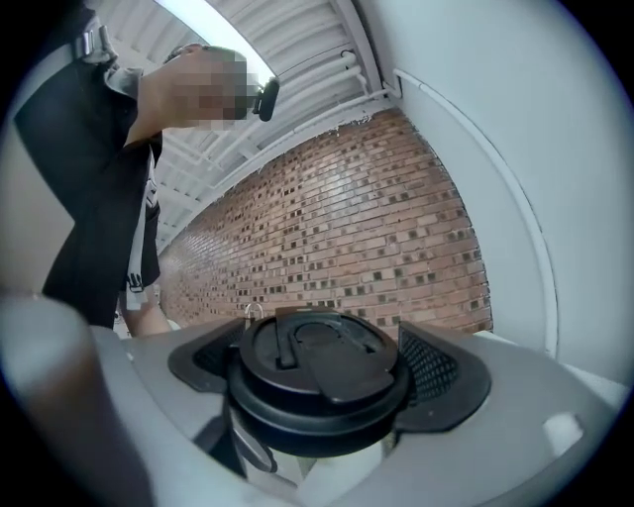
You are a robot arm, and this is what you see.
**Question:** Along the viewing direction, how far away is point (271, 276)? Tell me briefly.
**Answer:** It's roughly 1066 millimeters from the lens.

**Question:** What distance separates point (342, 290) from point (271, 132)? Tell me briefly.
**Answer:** The distance is about 1953 millimeters.

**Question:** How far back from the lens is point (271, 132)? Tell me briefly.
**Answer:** 1512 millimeters.

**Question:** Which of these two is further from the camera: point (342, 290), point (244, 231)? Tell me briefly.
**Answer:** Probably point (244, 231).

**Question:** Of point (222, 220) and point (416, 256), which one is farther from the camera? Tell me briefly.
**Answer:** I'd go with point (222, 220).

